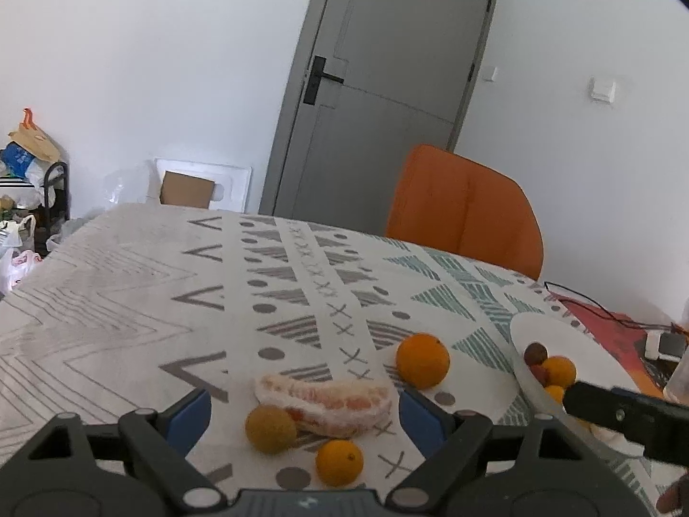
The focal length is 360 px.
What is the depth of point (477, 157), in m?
1.424
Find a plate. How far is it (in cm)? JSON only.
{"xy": [598, 366], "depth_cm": 31.0}
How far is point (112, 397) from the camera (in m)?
0.178
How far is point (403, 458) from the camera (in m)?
0.199
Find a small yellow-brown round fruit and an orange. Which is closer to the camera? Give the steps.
Small yellow-brown round fruit: at (269, 427), depth ≈ 17.4 cm
Orange: at (423, 360), depth ≈ 24.6 cm
Comparison: 17.4 < 24.6
Answer: small yellow-brown round fruit
